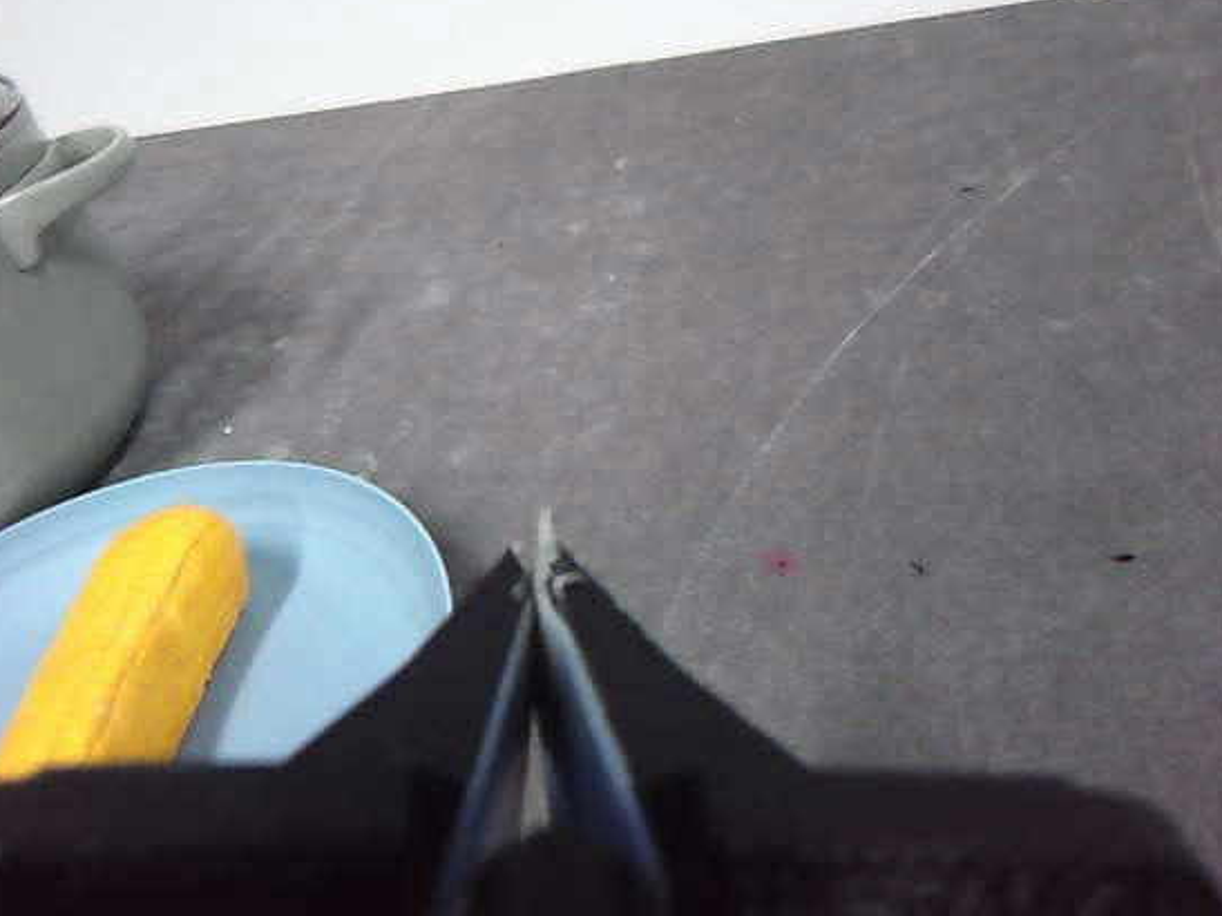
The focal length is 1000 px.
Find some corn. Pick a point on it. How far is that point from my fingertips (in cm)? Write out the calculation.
Where the fingertips would meet: pixel (537, 570), depth ≈ 13.4 cm
Corn: pixel (121, 680), depth ≈ 25.3 cm
Ahead = object depth − fingertip depth = 25.3 − 13.4 = 11.9 cm
Right of the fingertips ≈ -10.4 cm
Down from the fingertips ≈ 5.0 cm
Total distance = √(ahead² + right² + down²) = √(11.9² + (-10.4)² + 5.0²) = 16.6 cm
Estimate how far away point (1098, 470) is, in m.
0.300
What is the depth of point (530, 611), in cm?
11.0
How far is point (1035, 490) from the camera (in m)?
0.298
